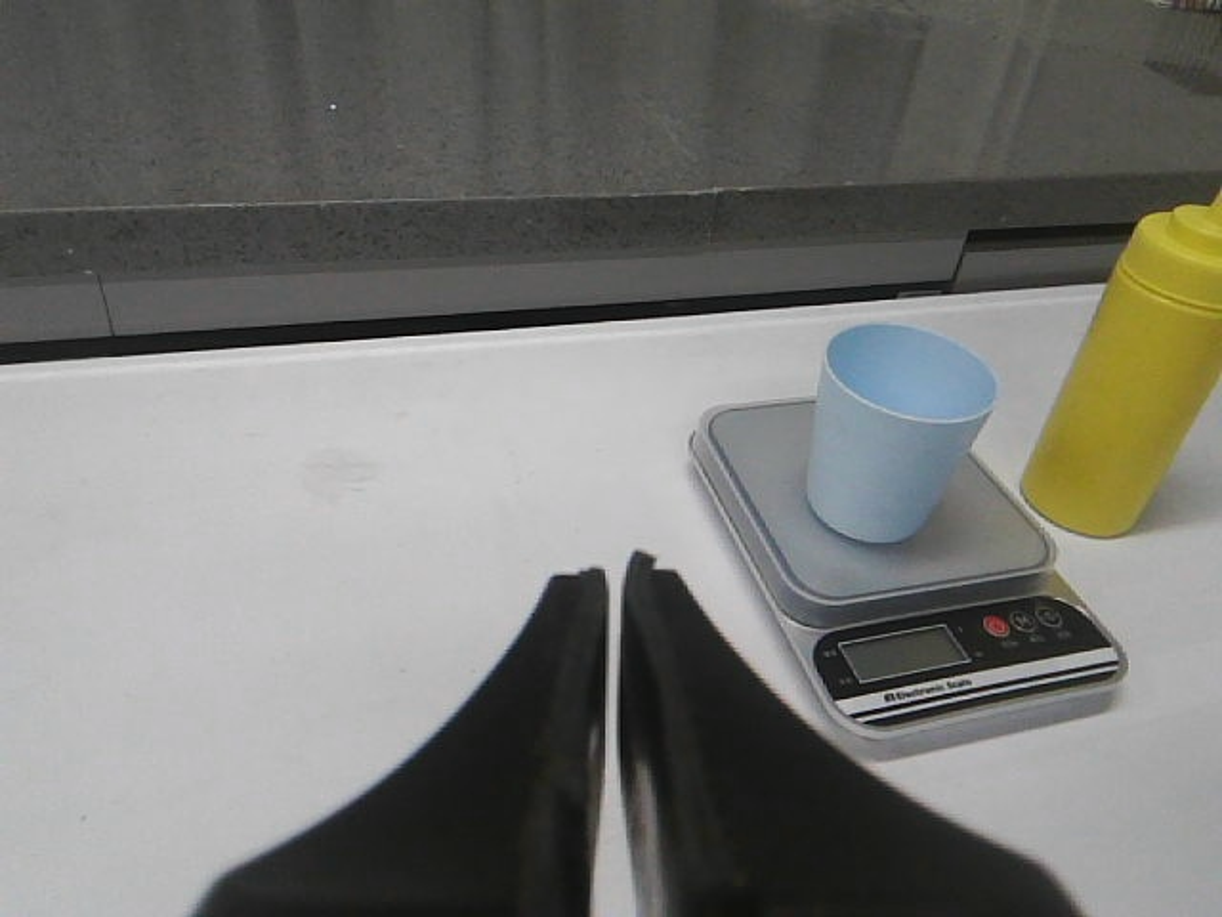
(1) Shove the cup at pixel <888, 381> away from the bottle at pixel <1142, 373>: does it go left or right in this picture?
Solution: Left.
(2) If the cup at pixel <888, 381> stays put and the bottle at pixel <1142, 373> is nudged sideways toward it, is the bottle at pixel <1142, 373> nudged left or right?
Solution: Left.
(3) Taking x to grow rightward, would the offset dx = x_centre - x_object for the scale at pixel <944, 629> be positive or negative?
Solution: Negative.
